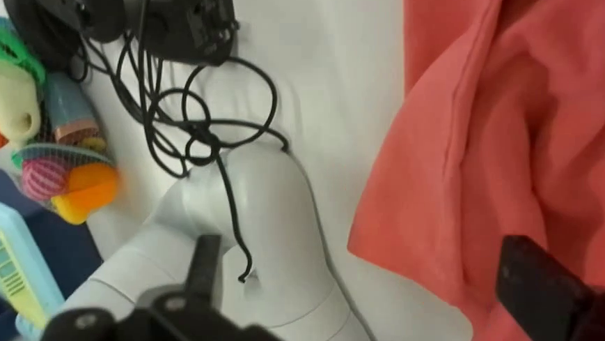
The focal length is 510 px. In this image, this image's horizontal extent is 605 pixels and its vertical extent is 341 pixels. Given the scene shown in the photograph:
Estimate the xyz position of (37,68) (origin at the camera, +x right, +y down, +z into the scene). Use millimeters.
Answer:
(-258, -99, 482)

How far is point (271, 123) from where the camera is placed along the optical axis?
37.8 cm

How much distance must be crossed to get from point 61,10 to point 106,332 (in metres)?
0.362

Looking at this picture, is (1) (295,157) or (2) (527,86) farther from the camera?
(1) (295,157)

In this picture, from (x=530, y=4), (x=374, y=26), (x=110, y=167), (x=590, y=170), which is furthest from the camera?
(x=110, y=167)

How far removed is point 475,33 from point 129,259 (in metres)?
0.226

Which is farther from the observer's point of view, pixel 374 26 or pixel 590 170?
pixel 374 26

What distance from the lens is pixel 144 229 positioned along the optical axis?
0.337 meters

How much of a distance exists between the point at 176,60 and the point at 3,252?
1.691 feet

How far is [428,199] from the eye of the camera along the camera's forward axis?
0.259 metres

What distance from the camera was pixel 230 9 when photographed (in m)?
0.341

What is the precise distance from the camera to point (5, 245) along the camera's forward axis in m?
0.631

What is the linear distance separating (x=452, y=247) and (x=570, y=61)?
9.6 cm

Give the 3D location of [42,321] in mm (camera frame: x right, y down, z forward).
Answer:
(-373, 216, 699)

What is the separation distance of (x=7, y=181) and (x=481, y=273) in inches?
28.05

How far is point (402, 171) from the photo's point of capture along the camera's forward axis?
268mm

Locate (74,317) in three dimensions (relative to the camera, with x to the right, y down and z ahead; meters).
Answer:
(-0.047, 0.031, 0.102)

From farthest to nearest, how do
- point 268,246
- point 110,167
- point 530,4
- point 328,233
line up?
point 110,167 > point 328,233 > point 268,246 > point 530,4

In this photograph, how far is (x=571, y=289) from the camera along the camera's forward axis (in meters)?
0.131

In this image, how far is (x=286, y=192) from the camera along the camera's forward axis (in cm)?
36.0

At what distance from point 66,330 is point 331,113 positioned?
25.9 centimetres

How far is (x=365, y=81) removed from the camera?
31.3cm

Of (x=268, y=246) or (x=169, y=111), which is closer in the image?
(x=268, y=246)
